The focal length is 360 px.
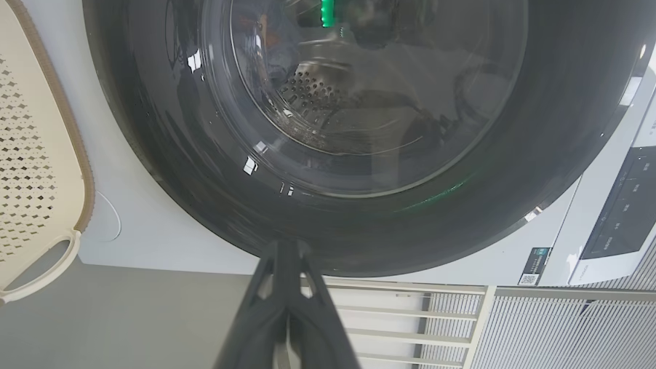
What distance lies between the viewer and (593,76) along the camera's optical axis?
0.290 meters

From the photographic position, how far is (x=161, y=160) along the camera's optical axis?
354 millimetres

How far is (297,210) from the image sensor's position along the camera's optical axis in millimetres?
396

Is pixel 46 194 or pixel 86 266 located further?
pixel 86 266

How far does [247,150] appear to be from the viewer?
1.314 ft

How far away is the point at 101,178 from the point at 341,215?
1.003 ft

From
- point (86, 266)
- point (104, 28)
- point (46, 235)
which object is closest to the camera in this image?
point (104, 28)

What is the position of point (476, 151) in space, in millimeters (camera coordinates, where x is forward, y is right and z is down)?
(350, 140, -31)

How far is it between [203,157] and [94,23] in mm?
154

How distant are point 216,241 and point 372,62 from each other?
0.975 feet

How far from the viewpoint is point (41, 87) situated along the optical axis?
0.349m

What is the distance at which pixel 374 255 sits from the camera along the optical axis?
39.9 cm

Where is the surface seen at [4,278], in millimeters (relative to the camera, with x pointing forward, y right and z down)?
(315, -319, 93)

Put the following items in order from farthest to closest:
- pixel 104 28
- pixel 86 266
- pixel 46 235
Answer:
pixel 86 266, pixel 46 235, pixel 104 28

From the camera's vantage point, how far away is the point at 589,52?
28.4 cm

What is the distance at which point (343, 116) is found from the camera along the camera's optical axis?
382 millimetres

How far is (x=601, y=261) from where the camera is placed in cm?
43.9

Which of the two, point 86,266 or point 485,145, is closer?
point 485,145

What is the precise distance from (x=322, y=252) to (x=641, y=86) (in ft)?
1.091

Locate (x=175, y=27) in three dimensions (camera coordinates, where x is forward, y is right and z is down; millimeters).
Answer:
(304, -135, -140)

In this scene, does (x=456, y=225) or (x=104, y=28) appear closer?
(x=104, y=28)

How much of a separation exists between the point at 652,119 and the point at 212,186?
42.9cm

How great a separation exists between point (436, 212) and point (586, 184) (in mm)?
155
